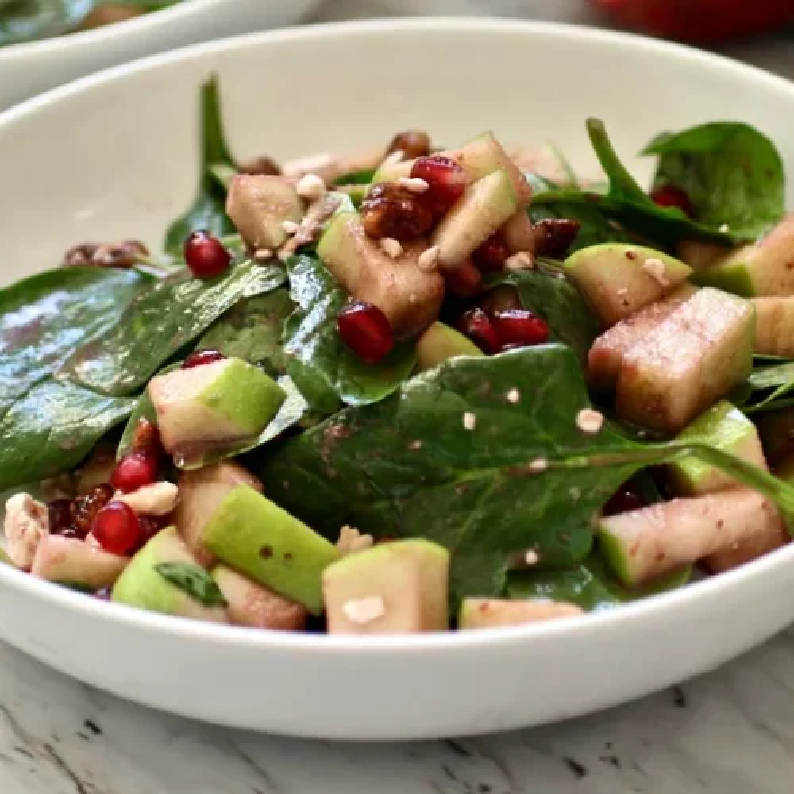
depth of the pomegranate seed near (x=366, y=331)	0.305 m.
the pomegranate seed near (x=366, y=331) breadth	0.008 m.
